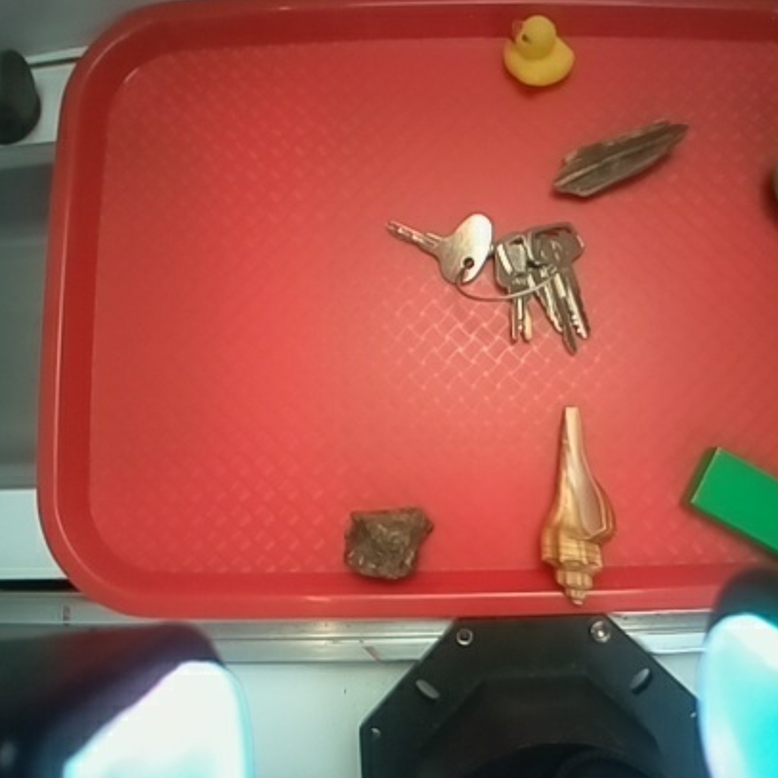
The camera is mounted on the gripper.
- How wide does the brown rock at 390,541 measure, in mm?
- 33 millimeters
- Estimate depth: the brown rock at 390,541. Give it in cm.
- 26.3 centimeters
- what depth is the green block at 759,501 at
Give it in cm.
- 28.1 centimeters
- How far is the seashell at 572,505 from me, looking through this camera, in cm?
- 27.7 centimeters
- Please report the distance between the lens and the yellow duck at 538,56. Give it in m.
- 0.299 meters
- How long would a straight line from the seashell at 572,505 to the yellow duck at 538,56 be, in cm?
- 21.7 centimeters
